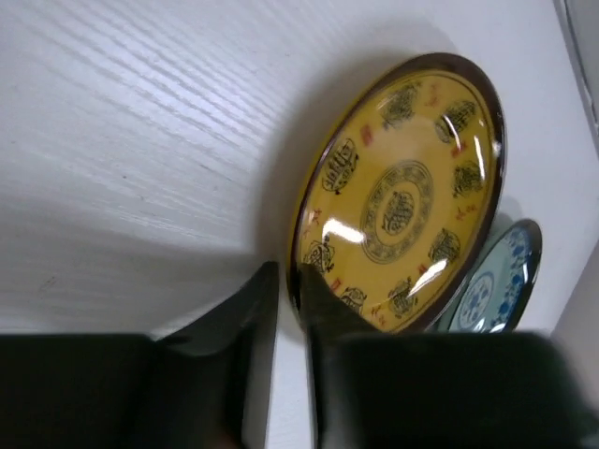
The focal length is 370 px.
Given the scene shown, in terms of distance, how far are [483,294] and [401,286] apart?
0.140 m

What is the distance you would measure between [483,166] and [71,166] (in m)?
0.194

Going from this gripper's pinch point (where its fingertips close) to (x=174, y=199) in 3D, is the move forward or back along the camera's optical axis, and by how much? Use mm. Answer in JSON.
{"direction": "back", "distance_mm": 35}

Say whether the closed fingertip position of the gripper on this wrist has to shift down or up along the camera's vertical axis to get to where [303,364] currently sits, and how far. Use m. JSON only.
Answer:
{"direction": "down", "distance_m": 0.051}

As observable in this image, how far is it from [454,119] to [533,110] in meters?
0.124

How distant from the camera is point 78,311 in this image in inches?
4.22

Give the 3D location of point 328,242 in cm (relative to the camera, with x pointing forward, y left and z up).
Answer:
(15.5, -1.1, -0.5)

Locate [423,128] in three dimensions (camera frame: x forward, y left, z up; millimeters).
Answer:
(169, -56, 47)

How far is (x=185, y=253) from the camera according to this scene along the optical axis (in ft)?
0.403

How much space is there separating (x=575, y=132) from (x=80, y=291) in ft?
1.288

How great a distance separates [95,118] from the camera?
0.094 m

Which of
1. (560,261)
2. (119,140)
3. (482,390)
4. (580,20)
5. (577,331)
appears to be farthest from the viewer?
(577,331)

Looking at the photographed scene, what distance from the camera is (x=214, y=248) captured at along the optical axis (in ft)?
0.424

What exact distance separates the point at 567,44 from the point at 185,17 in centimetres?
28.0

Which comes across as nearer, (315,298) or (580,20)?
(315,298)

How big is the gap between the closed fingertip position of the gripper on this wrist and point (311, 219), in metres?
0.023

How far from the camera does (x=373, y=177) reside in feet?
0.523

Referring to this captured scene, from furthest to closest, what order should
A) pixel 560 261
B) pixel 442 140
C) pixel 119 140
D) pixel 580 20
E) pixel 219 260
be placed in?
pixel 560 261 → pixel 580 20 → pixel 442 140 → pixel 219 260 → pixel 119 140

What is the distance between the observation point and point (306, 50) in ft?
0.415

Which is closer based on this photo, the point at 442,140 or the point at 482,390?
the point at 482,390

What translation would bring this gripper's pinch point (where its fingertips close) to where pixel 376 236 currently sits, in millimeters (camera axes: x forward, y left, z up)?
(24, -41, 13)

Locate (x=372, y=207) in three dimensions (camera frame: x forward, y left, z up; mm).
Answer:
(165, -31, 10)

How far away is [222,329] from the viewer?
0.266 ft

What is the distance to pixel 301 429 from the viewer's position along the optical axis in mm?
202

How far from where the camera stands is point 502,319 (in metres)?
0.335

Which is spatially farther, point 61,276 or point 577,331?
point 577,331

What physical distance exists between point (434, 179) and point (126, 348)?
17.8 cm
